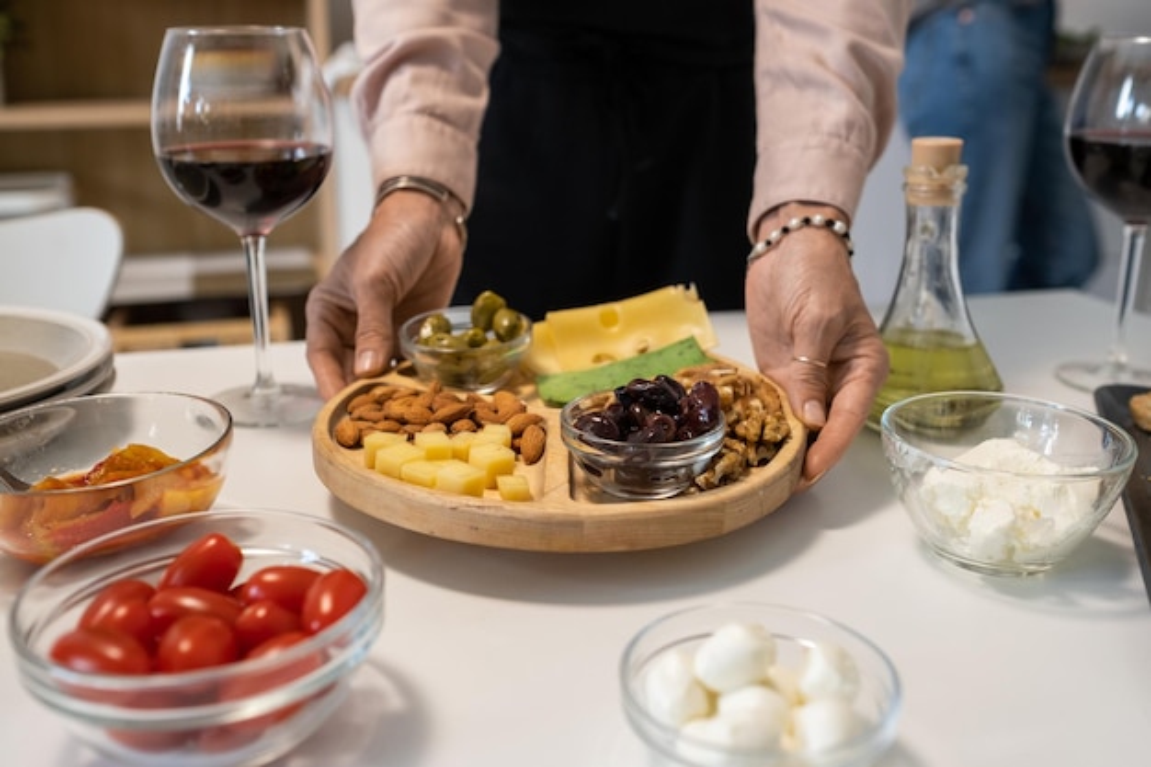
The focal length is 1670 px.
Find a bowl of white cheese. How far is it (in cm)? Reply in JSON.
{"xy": [1004, 477], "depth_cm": 85.1}
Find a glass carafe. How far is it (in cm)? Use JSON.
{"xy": [931, 291], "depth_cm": 108.3}
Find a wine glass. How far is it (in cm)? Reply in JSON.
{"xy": [247, 162], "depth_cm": 104.0}
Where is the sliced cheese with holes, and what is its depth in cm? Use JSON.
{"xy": [618, 330], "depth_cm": 114.7}
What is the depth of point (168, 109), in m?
1.033
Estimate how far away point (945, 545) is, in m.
0.874
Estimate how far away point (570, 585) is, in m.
0.865
